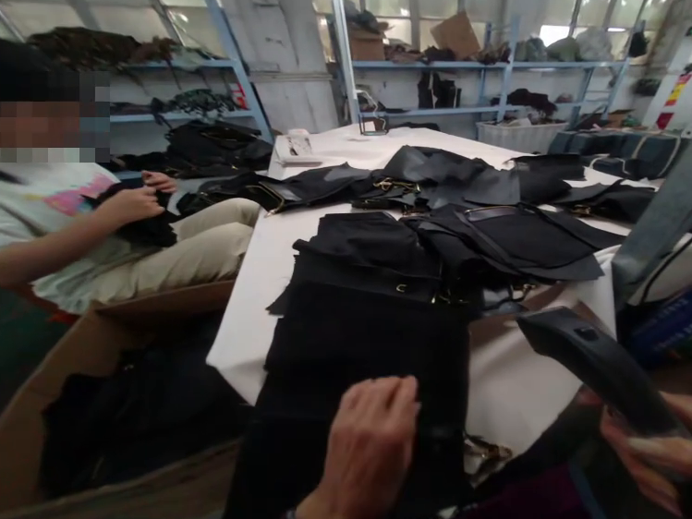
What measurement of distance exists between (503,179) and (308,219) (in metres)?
0.572

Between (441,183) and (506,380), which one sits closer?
(506,380)

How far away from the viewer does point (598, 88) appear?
314.1 centimetres

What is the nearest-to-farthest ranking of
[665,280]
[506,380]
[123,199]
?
[506,380] < [665,280] < [123,199]

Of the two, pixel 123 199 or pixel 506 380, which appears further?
pixel 123 199

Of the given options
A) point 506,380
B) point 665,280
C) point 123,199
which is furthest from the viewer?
point 123,199

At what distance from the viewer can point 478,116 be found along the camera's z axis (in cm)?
359.5

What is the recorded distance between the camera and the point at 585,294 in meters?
0.375

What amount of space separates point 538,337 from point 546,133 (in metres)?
3.753

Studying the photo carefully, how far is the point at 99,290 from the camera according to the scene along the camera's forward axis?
102.1cm

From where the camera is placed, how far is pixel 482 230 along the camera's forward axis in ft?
1.695

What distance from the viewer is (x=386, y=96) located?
3.440m

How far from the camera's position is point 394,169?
0.895 meters

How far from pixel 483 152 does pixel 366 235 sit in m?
1.158

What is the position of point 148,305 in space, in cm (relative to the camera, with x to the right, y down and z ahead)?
(-49.7, 15.5, 95.2)

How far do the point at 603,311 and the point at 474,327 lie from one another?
0.210 metres

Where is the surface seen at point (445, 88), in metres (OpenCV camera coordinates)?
(1.172, -2.752, 3.098)

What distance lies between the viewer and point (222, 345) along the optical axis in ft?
1.533

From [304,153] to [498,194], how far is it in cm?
110.6

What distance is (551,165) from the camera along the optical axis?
0.883 meters

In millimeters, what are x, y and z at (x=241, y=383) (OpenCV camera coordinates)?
(-119, 203, 422)

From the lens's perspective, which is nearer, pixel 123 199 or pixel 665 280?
pixel 665 280

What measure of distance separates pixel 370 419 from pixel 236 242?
77.6cm
